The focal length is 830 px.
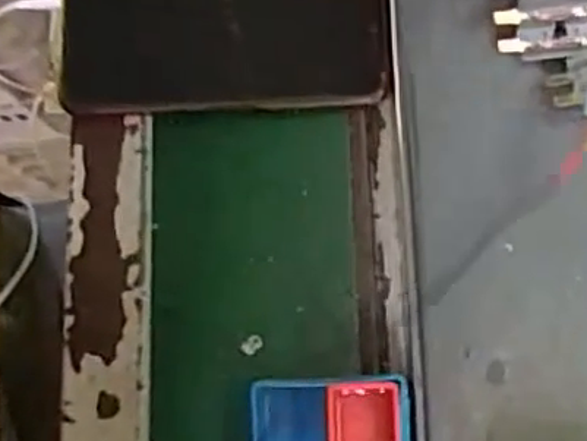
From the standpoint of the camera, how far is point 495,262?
37.8 centimetres

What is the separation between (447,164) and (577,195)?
0.207 feet

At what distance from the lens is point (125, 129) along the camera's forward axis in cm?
42.9

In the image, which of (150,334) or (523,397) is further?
(150,334)

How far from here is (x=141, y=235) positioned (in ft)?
1.381

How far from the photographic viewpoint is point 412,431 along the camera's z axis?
1.222ft

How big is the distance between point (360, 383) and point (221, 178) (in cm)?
12.6

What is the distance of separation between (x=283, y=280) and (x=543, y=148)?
0.468 ft

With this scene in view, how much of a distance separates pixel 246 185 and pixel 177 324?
7.6 centimetres

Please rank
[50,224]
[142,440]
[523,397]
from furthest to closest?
[50,224] → [142,440] → [523,397]

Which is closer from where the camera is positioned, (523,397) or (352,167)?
(523,397)

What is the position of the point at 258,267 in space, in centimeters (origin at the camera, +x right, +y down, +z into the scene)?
(-1.7, 2.3, 41.9)

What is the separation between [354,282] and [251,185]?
7.1 cm

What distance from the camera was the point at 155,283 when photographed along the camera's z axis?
42.2cm

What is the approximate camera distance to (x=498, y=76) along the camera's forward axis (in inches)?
15.48

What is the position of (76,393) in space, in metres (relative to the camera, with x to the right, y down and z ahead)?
(-0.100, 0.081, 0.408)

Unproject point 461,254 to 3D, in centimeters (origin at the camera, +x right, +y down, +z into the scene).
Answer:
(7.9, 1.6, 38.4)

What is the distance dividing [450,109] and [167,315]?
0.171m

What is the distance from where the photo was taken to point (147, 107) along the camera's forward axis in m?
0.428

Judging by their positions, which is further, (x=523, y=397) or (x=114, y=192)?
(x=114, y=192)

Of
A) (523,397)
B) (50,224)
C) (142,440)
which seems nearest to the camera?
(523,397)

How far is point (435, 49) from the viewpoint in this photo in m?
0.397

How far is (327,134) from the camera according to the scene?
42.0 cm
